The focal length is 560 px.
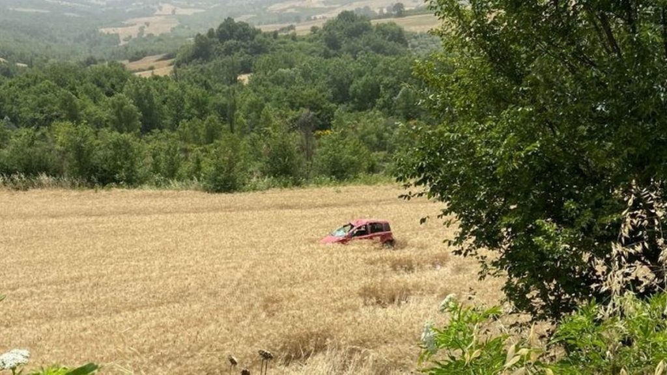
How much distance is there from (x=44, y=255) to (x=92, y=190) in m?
18.9

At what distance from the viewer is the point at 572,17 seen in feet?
21.1

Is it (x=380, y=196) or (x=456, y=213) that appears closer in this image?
(x=456, y=213)

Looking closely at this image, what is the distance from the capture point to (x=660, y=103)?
5.48m

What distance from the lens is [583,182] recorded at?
639 centimetres

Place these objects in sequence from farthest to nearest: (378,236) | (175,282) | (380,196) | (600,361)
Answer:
(380,196), (378,236), (175,282), (600,361)

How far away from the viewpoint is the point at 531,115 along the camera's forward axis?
6.45 m

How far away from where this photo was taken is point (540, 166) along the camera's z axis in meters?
6.14

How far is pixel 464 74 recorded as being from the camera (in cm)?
753

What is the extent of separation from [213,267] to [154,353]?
7966 mm

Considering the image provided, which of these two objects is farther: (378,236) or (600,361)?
(378,236)

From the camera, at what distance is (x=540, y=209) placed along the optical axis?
257 inches

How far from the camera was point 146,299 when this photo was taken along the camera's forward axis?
14.6 m

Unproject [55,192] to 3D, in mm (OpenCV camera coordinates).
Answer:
(-18407, 323, 37156)

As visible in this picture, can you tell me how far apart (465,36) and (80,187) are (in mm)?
37871

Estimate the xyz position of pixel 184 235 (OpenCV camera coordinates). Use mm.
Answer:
(-6437, 2061, 24203)

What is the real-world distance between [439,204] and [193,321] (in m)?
22.3

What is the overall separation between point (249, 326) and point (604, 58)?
8.27m

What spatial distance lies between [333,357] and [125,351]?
12.7 ft

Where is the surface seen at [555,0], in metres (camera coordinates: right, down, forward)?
(2.55, -2.14, 6.43)

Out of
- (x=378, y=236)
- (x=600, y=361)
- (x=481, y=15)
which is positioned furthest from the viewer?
(x=378, y=236)

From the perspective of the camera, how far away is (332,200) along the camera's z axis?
33156 millimetres

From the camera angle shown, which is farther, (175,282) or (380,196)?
(380,196)
